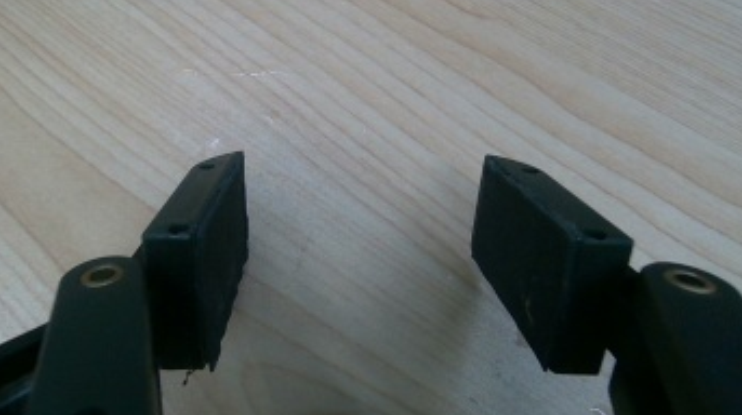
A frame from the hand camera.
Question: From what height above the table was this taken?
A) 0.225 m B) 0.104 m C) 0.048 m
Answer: B) 0.104 m

